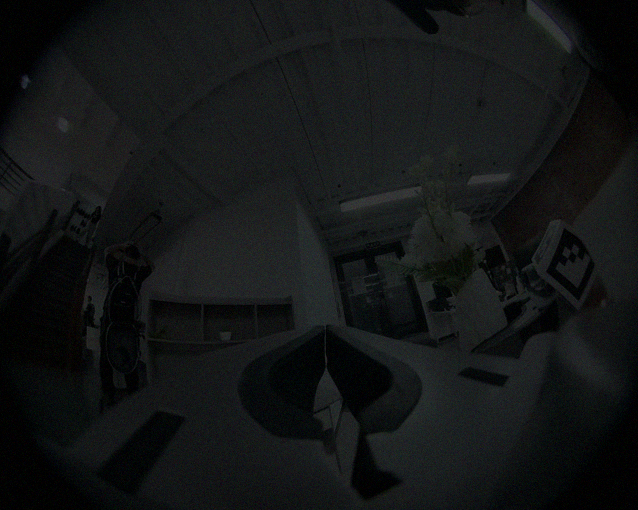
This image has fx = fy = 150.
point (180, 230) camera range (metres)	2.1
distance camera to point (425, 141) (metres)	1.5
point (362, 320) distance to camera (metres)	3.3
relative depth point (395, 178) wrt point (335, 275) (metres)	-1.6
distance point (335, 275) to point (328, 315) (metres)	1.9
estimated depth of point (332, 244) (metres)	3.7
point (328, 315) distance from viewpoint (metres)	1.8
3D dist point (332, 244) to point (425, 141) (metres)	2.8
